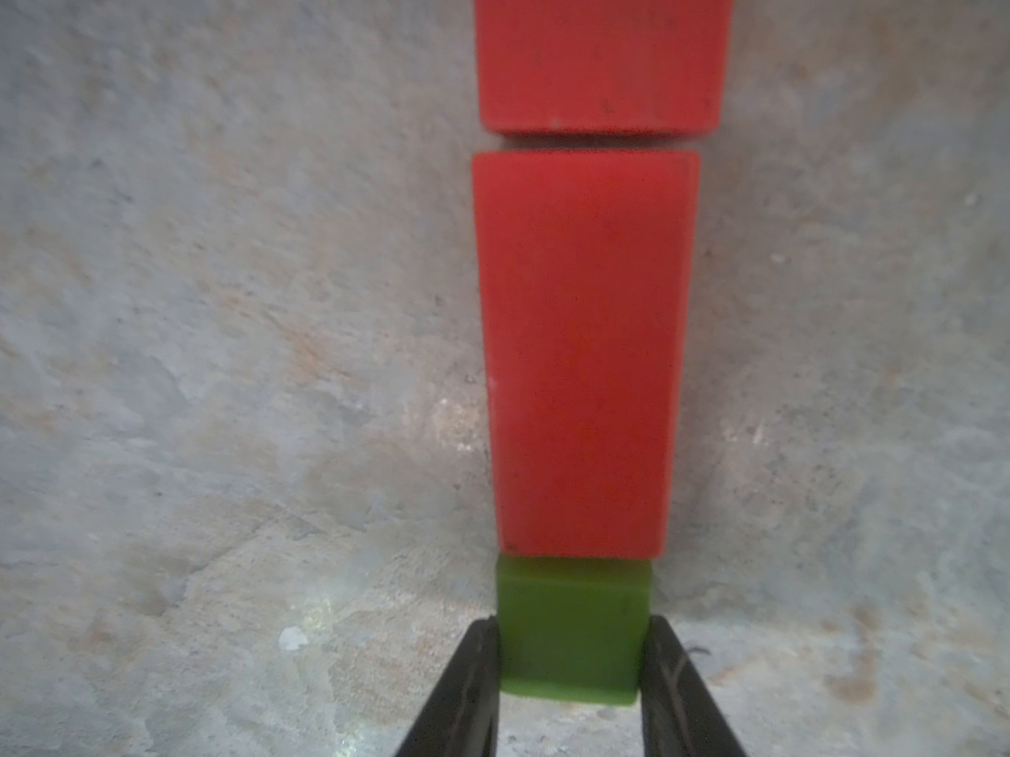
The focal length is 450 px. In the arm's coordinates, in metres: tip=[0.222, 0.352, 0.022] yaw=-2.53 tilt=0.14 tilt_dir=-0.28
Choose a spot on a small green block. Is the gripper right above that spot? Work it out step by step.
Small green block: pixel (570, 604)
Spot straight below the gripper: (571, 632)
Error right in the picture ≈ 0.001 m
Error up in the picture ≈ 0.013 m
Picture right, in the arm's axes = (cos(yaw), sin(yaw)) = (cos(-2.53), sin(-2.53)) = (-0.819, -0.574)
Picture up, in the arm's axes = (-sin(yaw), cos(yaw)) = (0.574, -0.819)
Move = error right · picture right + error up · picture up = 0.001 · (-0.819, -0.574) + 0.013 · (0.574, -0.819) = (0.007, -0.011) m
Target = tip + move = (0.222, 0.352) + (0.007, -0.011) = (0.229, 0.341) m
Length of the move = √(0.007² + (-0.011)²) = 0.013 m
Lined up (within 0.02 m)? 0.013 < 0.02, so yes
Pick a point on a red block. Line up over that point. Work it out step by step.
Red block: pixel (588, 403)
Spot straight below the gripper: (571, 632)
Error right in the picture ≈ 0.003 m
Error up in the picture ≈ 0.053 m
Picture right, in the arm's axes = (cos(yaw), sin(yaw)) = (cos(-2.53), sin(-2.53)) = (-0.819, -0.574)
Picture up, in the arm's axes = (-sin(yaw), cos(yaw)) = (0.574, -0.819)
Move = error right · picture right + error up · picture up = 0.003 · (-0.819, -0.574) + 0.053 · (0.574, -0.819) = (0.028, -0.045) m
Target = tip + move = (0.222, 0.352) + (0.028, -0.045) = (0.250, 0.307) m
Length of the move = √(0.028² + (-0.045)²) = 0.053 m
Already lined up (within 0.02 m)? 0.053 ≥ 0.02, so no
